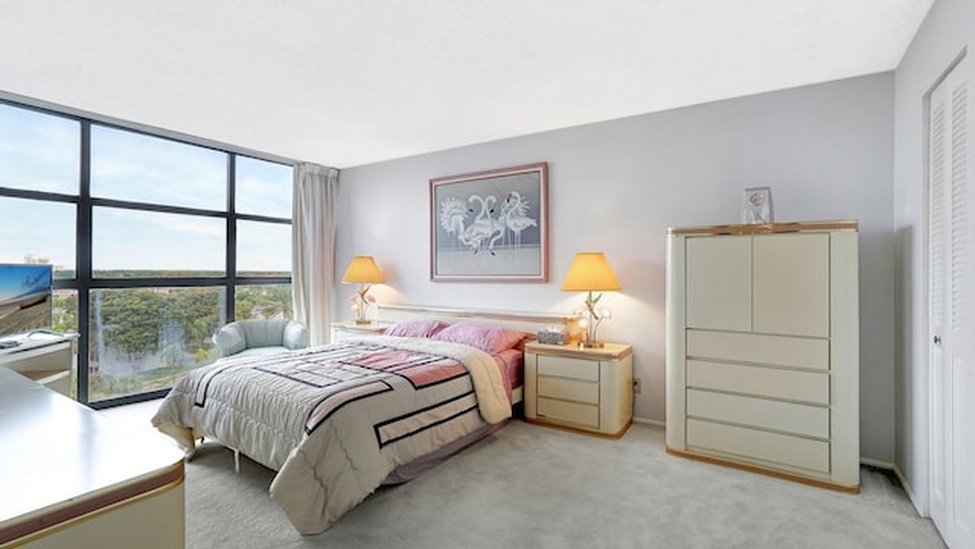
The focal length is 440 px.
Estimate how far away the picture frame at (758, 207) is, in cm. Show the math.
Edge pixels: (758, 186), (758, 223)
Actual span ≈ 24.7 cm
Span in the image = 223 − 186 = 37 px
Distance = focal length × actual span / span in the image = 440 × 24.7 / 37 = 293.7 cm
